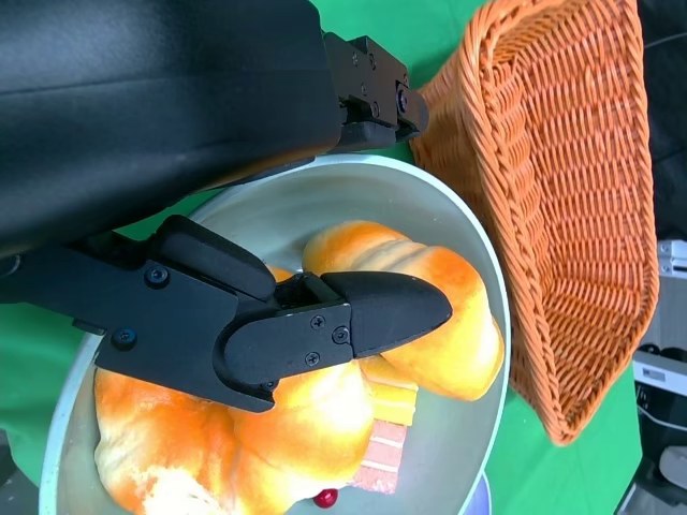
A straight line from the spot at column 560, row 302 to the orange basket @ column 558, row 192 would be 0.11 meters long.
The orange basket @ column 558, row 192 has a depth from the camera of 0.36 meters.
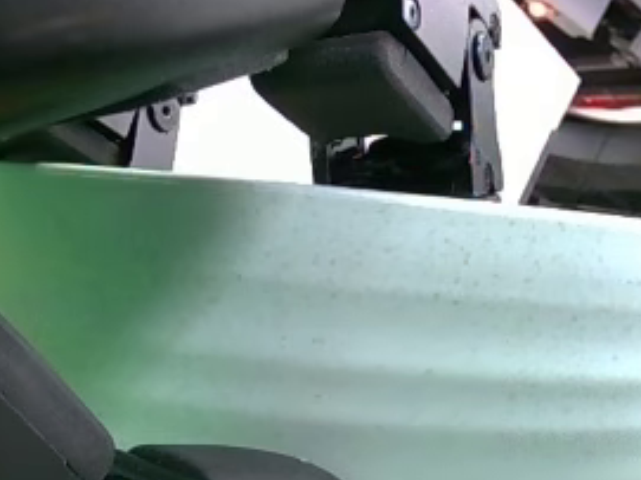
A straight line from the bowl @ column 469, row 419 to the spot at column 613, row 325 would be 0.02 meters long.
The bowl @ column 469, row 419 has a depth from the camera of 0.12 meters.
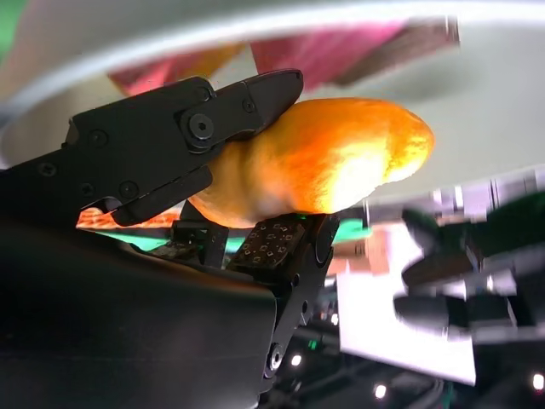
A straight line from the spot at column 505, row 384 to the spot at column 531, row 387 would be 0.29 meters long.
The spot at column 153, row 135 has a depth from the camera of 0.07 meters.
